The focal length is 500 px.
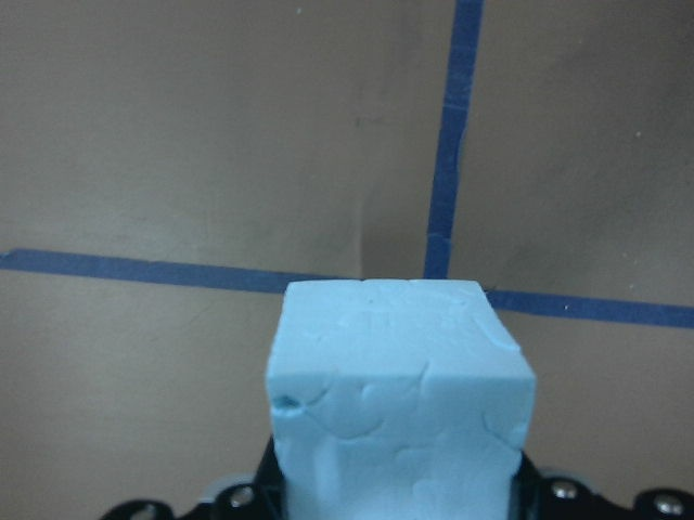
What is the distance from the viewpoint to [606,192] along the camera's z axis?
0.650ft

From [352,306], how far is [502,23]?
11.9cm

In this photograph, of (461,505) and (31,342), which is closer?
(461,505)

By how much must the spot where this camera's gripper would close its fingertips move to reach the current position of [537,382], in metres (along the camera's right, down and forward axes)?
(0.071, -0.003, 0.062)

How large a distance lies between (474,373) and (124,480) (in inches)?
8.00

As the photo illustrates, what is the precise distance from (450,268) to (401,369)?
104 mm

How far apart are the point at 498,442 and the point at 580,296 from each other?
0.399 ft

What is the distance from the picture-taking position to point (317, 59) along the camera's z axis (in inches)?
7.29

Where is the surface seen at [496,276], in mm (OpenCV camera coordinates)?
(61, 7, 208)

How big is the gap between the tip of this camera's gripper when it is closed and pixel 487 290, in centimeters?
8.2

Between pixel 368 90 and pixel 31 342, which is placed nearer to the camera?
pixel 368 90

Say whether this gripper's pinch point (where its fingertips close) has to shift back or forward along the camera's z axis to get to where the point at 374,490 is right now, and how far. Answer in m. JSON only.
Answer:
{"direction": "back", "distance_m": 0.047}

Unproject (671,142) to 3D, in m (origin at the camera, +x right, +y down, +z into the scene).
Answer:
(0.124, -0.045, 0.192)

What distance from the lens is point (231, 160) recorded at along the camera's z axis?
196 mm

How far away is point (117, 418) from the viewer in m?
0.229

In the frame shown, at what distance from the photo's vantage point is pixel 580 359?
219 mm

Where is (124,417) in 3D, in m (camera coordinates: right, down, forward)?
(-0.102, 0.072, 0.229)

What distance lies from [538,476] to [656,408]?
15.1cm

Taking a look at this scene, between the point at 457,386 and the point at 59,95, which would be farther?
the point at 59,95

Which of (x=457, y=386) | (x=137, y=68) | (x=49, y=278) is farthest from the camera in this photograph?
(x=49, y=278)

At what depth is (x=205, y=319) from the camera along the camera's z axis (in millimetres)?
215

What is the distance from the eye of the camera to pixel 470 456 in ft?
0.366

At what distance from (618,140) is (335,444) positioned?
0.521ft

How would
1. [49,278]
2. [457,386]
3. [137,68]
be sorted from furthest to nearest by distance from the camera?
[49,278], [137,68], [457,386]

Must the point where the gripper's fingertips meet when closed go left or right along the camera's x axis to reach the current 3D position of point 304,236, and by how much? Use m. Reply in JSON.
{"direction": "left", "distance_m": 0.030}

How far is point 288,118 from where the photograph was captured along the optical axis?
7.53 inches

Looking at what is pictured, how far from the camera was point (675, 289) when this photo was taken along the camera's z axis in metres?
0.209
